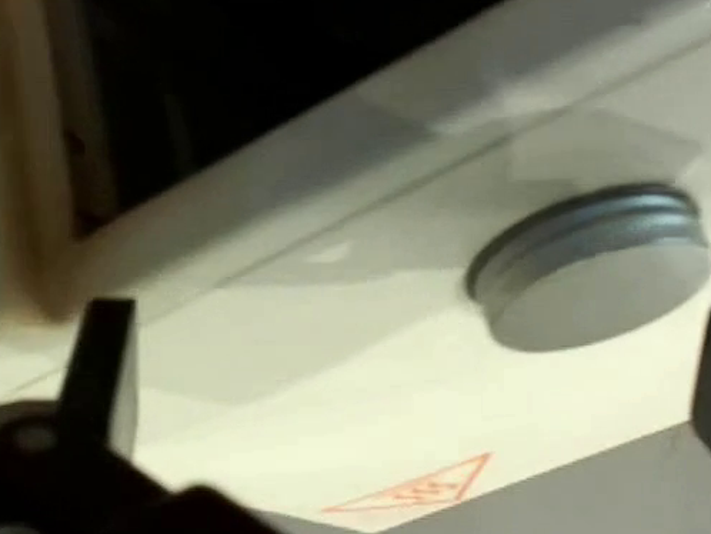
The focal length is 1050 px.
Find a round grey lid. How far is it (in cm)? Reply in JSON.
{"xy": [600, 293], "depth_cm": 18.4}
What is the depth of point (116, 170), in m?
0.207
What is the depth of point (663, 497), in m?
1.434
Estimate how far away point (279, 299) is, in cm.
18.6
